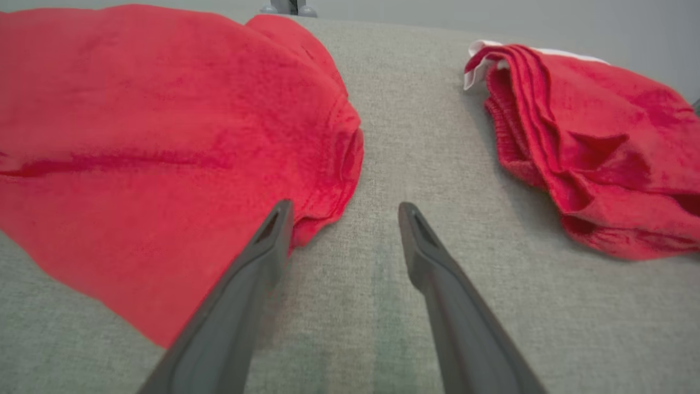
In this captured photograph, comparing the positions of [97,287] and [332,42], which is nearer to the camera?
[97,287]

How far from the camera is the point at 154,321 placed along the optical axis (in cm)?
11.1

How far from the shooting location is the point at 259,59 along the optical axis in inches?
6.10

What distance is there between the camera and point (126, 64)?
15.8 cm

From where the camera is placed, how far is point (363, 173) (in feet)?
0.514

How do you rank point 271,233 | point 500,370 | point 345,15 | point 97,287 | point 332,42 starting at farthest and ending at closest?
1. point 345,15
2. point 332,42
3. point 97,287
4. point 271,233
5. point 500,370

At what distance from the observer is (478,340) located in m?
0.061

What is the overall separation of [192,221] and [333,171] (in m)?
0.076

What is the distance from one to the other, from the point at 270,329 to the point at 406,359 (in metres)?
0.058

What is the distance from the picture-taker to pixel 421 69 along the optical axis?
22.4 centimetres

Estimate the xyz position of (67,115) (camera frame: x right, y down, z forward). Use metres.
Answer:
(-0.158, -0.044, 0.144)

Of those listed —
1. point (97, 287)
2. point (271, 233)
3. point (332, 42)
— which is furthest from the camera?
point (332, 42)

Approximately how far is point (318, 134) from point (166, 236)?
0.091 metres

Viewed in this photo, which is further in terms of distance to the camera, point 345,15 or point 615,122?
point 345,15

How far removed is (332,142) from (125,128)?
0.115 meters

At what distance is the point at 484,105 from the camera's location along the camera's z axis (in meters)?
0.188

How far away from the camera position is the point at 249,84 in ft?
0.515

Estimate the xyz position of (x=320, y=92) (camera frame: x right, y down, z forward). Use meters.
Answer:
(-0.015, -0.053, 0.142)

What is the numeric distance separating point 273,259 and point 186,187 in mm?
90

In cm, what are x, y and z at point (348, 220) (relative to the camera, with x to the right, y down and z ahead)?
(0.0, 1.4, 14.1)

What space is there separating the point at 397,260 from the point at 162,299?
0.351 ft

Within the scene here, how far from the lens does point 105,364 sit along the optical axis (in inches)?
4.08

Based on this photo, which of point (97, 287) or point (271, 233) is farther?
point (97, 287)
